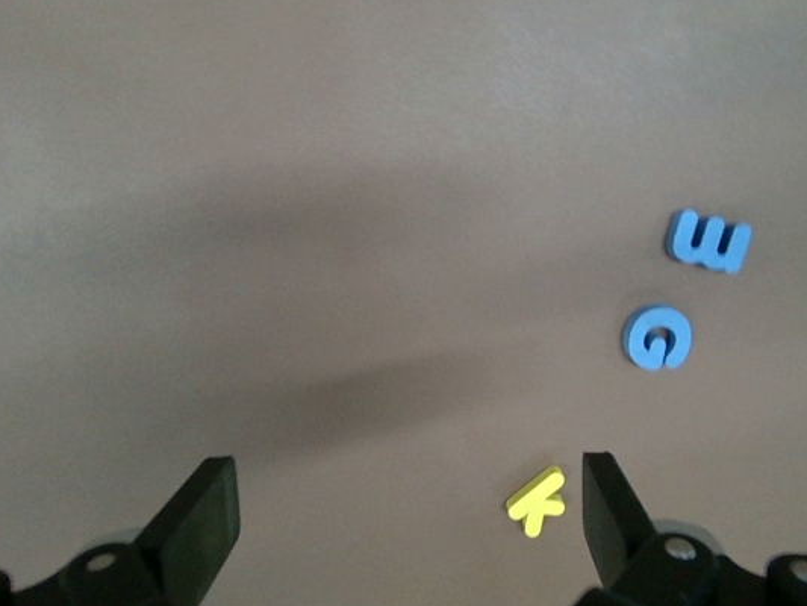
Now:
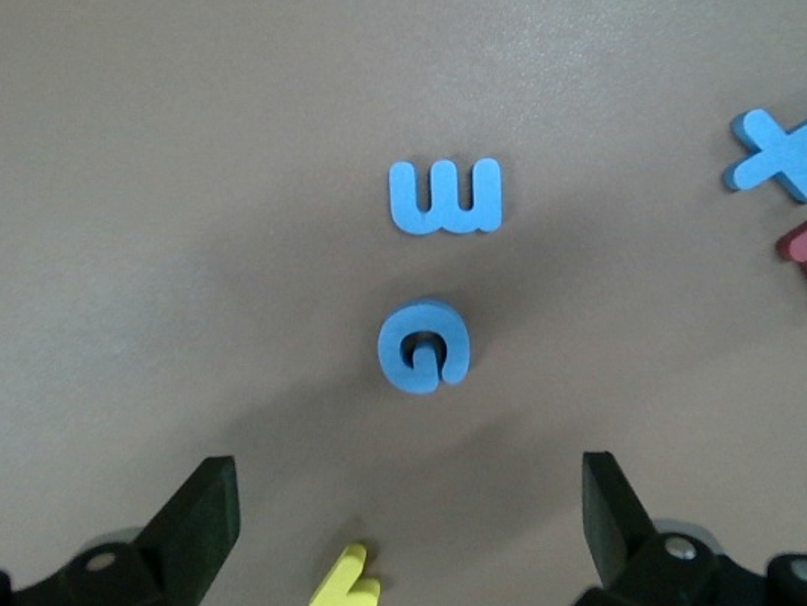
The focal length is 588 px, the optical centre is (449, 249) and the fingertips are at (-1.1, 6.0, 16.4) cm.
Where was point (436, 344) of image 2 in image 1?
[669, 339]
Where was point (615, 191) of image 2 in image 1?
out of view
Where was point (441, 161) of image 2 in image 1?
[716, 217]
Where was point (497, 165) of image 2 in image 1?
[750, 230]
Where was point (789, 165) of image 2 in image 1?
out of view
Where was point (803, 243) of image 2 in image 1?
out of view
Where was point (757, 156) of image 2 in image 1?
out of view
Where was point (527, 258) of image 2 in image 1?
[743, 298]
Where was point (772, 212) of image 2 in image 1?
out of view
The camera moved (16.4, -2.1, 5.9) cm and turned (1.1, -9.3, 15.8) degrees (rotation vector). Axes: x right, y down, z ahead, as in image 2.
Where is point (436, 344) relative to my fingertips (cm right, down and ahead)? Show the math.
Match in image 1: (669, 339)
Lens distortion: small
With the camera's turn undone = (669, 339) rotated by (-1.1, 9.3, -15.8) degrees = (805, 276)
Shift in x = 805 - 436 = 369 px
Pixels from centre = 805 - 449 = 356 px
Depth = (focal length · move right - pixels from centre · move ahead) / shift = (588 · 16.4 - 356 · 5.9) / 369 = (9643.2 - 2100.4) / 369 = 7542.8 / 369 = 20.4 cm
Right of the camera = (x - centre x) · depth / focal length = (436 - 449) · 20.4 / 588 = -0.5 cm
Down from the camera = (y - centre y) · depth / focal length = (344 - 249) · 20.4 / 588 = 3.3 cm
From the fingertips = (right, down, depth) - fingertips = (-0.5, 3.3, 20.4) - (-1.1, 6.0, 16.4) = (0.6, -2.7, 4.0) cm
Between the fingers? no
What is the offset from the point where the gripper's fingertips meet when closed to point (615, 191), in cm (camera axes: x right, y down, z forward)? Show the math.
Match in image 1: out of view, so can't triangulate
Depth ≈ 19.7 cm
Right of the camera = (x - centre x) · depth / focal length = (615 - 449) · 19.7 / 588 = 5.6 cm
Down from the camera = (y - centre y) · depth / focal length = (191 - 249) · 19.7 / 588 = -1.9 cm
From the fingertips = (right, down, depth) - fingertips = (5.6, -1.9, 19.7) - (-1.1, 6.0, 16.4) = (6.7, -7.9, 3.3) cm
Between the fingers? no
